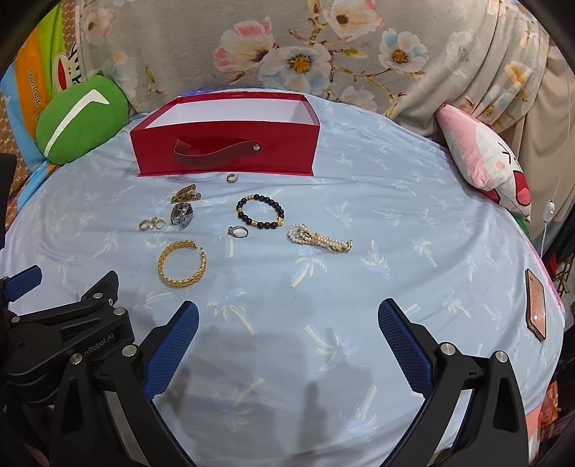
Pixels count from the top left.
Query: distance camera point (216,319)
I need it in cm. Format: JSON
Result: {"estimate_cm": 19.0}
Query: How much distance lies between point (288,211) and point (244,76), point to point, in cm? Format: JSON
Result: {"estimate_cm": 53.5}
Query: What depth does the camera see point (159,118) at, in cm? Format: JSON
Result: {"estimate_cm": 36.7}
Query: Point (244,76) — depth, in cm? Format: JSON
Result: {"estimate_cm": 53.4}
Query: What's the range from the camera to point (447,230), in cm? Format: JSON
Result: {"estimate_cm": 31.4}
